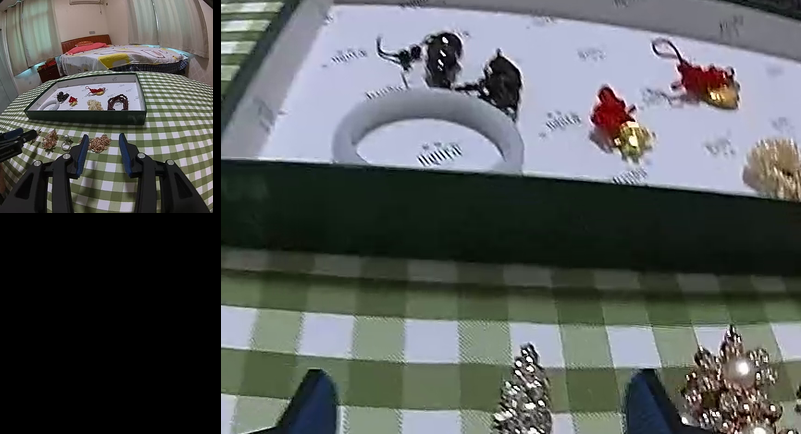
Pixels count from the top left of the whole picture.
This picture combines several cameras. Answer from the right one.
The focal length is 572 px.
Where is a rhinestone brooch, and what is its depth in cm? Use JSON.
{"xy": [523, 429], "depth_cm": 13.0}
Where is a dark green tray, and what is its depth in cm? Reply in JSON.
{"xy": [576, 236], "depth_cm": 16.6}
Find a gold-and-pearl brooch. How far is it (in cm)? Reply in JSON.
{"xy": [738, 392], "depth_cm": 13.0}
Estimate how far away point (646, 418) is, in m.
0.10
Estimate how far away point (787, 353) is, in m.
0.16
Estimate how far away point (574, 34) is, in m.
0.30
